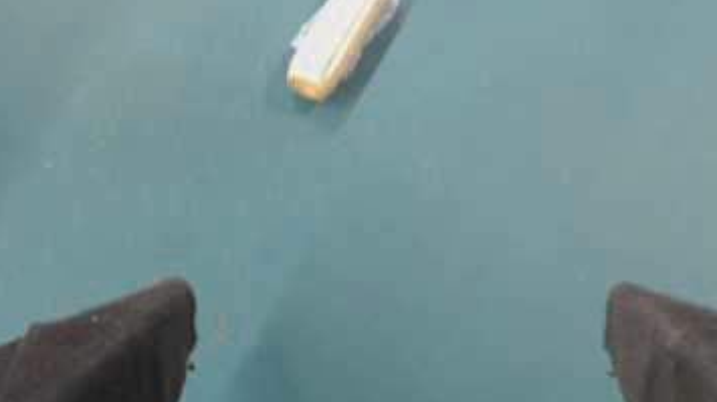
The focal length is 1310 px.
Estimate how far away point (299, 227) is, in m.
0.21
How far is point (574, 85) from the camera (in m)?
0.22
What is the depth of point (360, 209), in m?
0.21
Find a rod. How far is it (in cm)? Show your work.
Pixel: (344, 29)
Edge pixels: (317, 8), (369, 47)
Span in the image = sqrt((369 - 317)**2 + (47 - 8)**2) = 65 px
Physical span ~ 1.0 cm
Distance from the camera = focal length * physical span / span in the image = 1310 * 1.0 / 65 = 20.2 cm
